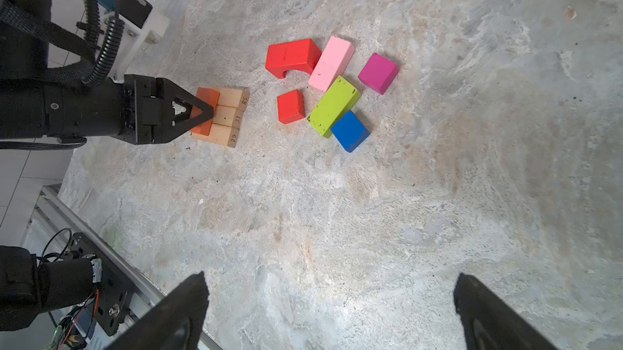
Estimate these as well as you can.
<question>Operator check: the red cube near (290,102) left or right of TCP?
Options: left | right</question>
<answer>left</answer>
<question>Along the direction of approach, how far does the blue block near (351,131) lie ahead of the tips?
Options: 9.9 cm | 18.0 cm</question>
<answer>18.0 cm</answer>
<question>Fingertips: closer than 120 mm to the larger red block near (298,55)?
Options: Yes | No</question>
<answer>No</answer>
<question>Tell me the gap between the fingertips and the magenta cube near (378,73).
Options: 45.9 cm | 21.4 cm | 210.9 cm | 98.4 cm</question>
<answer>21.4 cm</answer>
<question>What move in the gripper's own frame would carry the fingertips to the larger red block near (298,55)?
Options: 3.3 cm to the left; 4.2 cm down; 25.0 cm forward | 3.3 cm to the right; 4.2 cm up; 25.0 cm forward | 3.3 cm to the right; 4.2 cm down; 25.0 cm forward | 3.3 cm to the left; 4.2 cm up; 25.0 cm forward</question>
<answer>3.3 cm to the left; 4.2 cm up; 25.0 cm forward</answer>
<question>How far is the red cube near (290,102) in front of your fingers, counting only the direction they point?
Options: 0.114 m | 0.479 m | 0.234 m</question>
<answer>0.234 m</answer>
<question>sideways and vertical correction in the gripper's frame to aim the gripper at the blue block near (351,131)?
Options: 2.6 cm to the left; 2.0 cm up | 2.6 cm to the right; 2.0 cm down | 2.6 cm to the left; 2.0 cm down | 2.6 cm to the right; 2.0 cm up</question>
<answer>2.6 cm to the right; 2.0 cm down</answer>
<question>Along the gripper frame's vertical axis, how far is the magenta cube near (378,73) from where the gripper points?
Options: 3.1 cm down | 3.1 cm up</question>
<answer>3.1 cm up</answer>
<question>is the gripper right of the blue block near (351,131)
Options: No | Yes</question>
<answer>No</answer>
